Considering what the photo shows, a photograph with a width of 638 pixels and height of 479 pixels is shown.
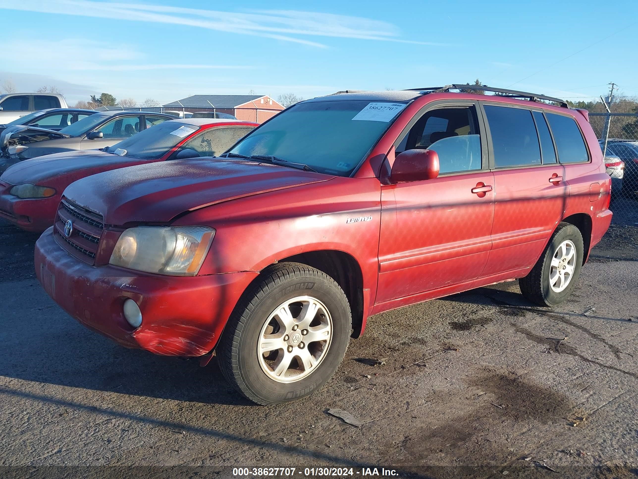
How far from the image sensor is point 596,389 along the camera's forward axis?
3.53m

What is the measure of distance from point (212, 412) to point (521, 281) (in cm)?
330

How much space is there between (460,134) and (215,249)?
236 cm

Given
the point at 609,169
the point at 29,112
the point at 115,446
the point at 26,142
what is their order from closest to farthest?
the point at 115,446 < the point at 26,142 < the point at 609,169 < the point at 29,112

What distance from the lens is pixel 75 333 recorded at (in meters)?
4.06

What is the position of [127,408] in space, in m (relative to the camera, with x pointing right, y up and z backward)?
(-1.10, -0.97, -3.06)

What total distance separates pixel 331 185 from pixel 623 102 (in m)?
20.4

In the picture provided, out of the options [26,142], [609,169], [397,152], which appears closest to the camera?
[397,152]

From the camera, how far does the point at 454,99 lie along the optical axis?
4.13 meters

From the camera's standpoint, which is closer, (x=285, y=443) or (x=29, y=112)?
(x=285, y=443)

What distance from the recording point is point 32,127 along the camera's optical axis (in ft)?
30.4

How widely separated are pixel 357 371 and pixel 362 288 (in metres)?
0.61

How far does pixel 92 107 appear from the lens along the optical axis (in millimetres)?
49469

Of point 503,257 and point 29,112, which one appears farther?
point 29,112

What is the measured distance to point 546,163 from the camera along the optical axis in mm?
4734

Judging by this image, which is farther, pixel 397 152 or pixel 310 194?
pixel 397 152

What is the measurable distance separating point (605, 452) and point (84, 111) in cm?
1270

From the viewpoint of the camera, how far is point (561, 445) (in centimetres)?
287

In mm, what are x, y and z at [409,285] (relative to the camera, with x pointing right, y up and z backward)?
(643, -328, -3785)

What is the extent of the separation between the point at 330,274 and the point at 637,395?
2142 millimetres

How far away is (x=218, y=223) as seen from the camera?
111 inches

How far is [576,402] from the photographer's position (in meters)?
3.35

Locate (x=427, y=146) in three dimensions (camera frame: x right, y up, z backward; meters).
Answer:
(0.88, 0.75, -4.34)
